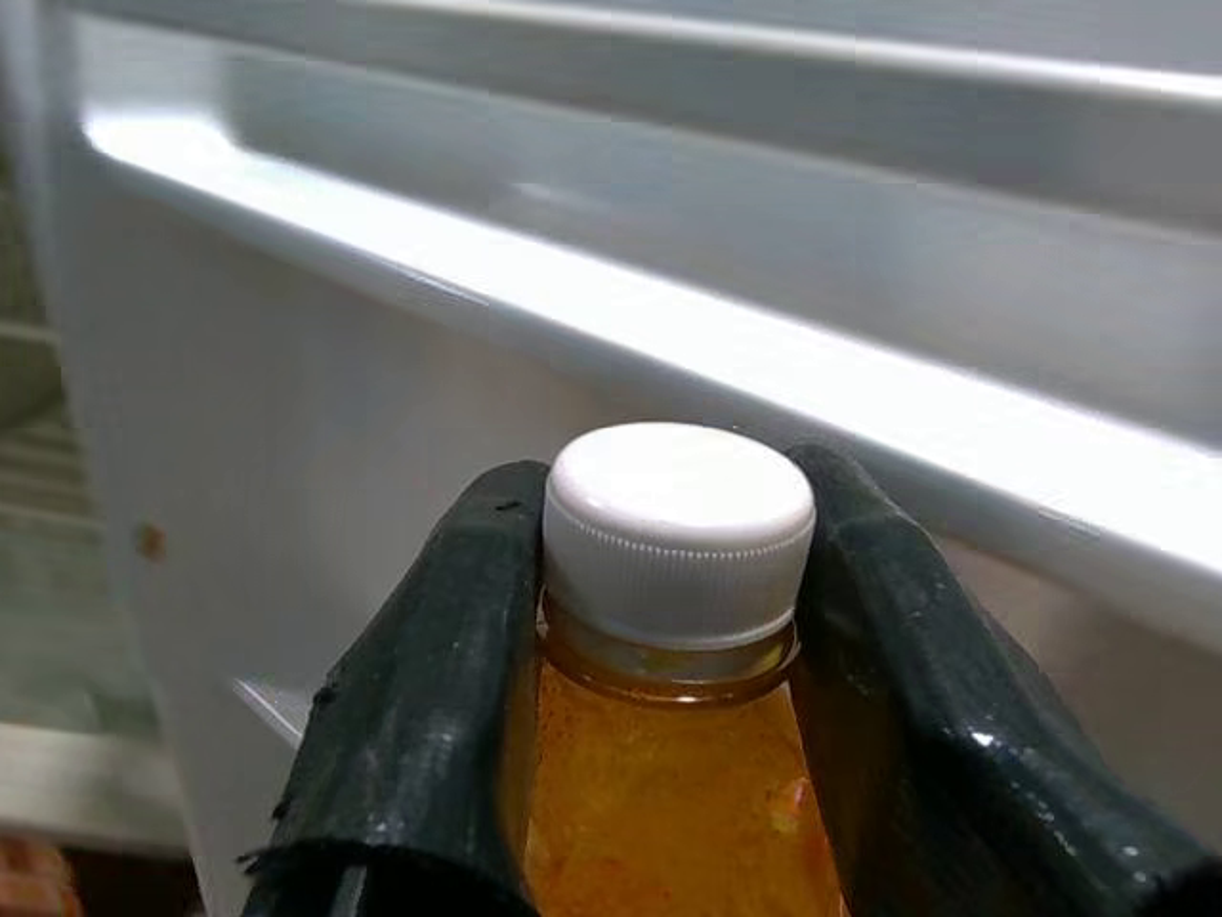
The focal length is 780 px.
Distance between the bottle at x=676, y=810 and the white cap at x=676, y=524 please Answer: 3.6 cm.
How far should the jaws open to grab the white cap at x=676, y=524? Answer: 2.6 cm.
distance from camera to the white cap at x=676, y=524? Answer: 7.1 cm.
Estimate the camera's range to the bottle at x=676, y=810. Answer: 8.5 cm.
